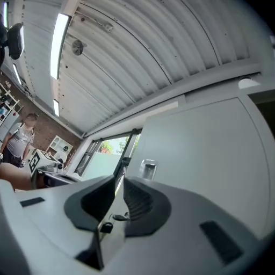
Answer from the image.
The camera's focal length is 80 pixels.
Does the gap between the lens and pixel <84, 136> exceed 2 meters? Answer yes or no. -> yes
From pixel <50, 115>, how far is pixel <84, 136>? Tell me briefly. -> About 2.12 meters apart.
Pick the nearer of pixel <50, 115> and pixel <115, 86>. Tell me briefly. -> Closer: pixel <115, 86>
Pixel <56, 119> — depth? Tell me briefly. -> The depth is 2.73 meters.
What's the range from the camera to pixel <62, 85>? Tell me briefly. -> Somewhere near 1.40 meters.
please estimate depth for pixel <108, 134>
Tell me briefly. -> The depth is 2.42 meters.
